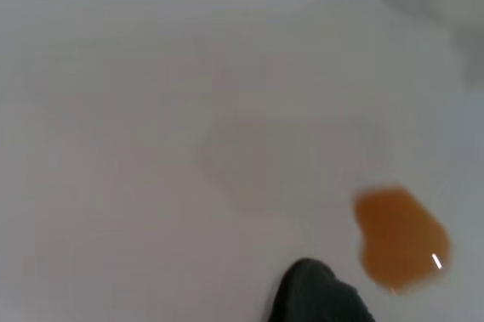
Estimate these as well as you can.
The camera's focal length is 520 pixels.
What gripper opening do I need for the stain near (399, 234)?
4.3 cm
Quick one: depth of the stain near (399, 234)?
26.5 cm
